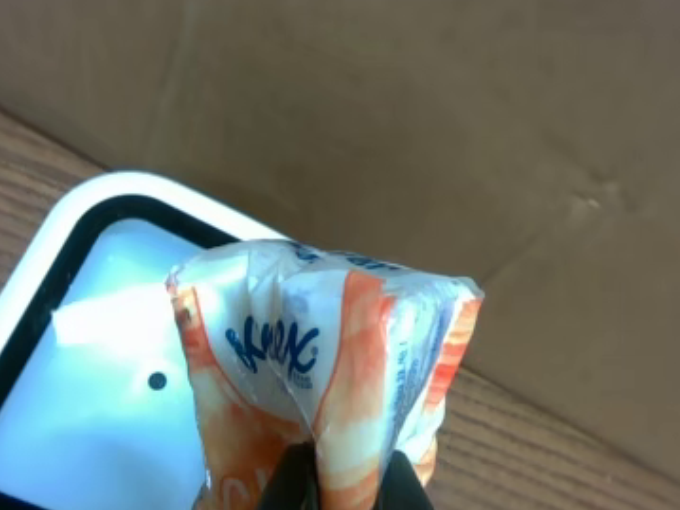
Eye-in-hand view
Estimate, in the real 3D scene, the distance from the spot at pixel column 84, row 431 to the white rounded scanner at pixel column 55, row 421. I need it in cm. Reply in plain English.
Straight line: 0.7 centimeters.
Which one is closer to the lens, the spot at pixel column 540, row 258 or the white rounded scanner at pixel column 55, row 421, in this image? Reply in plain English.
The white rounded scanner at pixel column 55, row 421 is the nearer one.
Along the viewing direction, how far away is the crinkly orange-and-white plastic packet at pixel column 321, row 364, in cm? Reply in plain English.
I'd estimate 8.5 centimeters.
Which is closer to where the photo was taken from, the spot at pixel column 633, row 234 or the spot at pixel column 84, row 431? Reply in plain English.
Pretty sure it's the spot at pixel column 84, row 431.
Can you estimate how far the crinkly orange-and-white plastic packet at pixel column 321, row 364 is from the spot at pixel column 78, row 328, in cm? Reply in plain English.
About 9.3 centimeters.
Tell me: the spot at pixel column 446, row 446 or the spot at pixel column 78, row 328, which is nearer the camera? Reply in plain English.
the spot at pixel column 78, row 328
How far away from the viewer does the spot at pixel column 523, row 423 sit, in cm? Reply in plain English.
Maybe 29.1 centimeters.
Estimate the distance that separates the spot at pixel column 523, row 423 and the spot at pixel column 633, row 234. I need it in cm. Reply in plain English.
About 12.0 centimeters.
